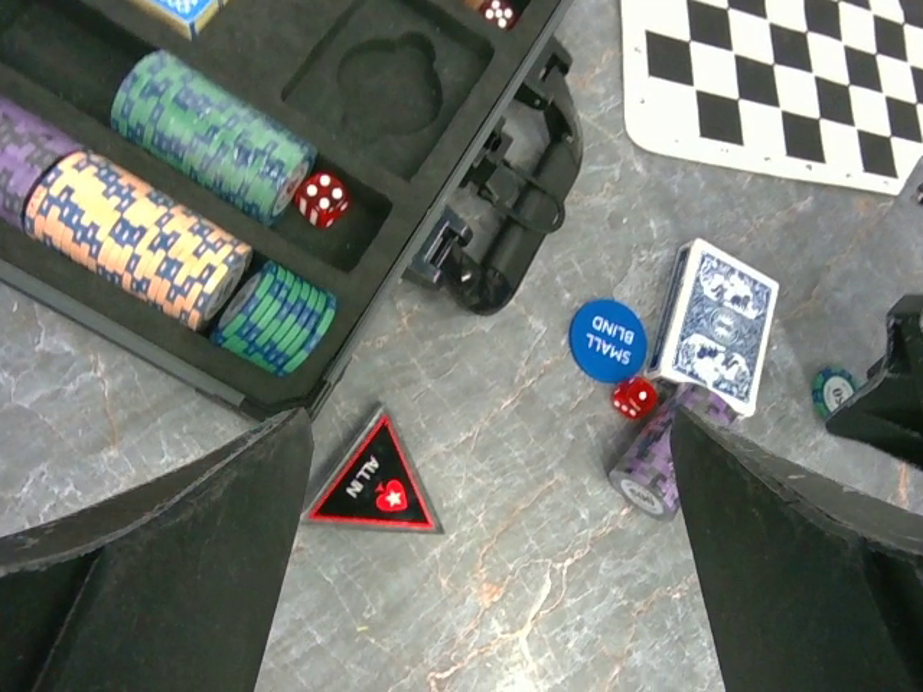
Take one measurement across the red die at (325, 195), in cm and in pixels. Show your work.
Physical size ≈ 2.1 cm
Edges: (305, 216), (339, 182)
Size in the image = √((339 − 305)² + (216 − 182)²) = 48 px
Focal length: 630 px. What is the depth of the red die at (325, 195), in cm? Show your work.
Depth = focal length × physical size / size in the image = 630 × 2.1 / 48 = 27.6 cm
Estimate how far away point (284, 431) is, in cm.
13.0
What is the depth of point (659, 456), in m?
0.315
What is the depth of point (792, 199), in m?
0.434
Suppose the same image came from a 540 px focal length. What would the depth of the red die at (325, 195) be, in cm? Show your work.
Depth = focal length × physical size / size in the image = 540 × 2.1 / 48 = 23.6 cm
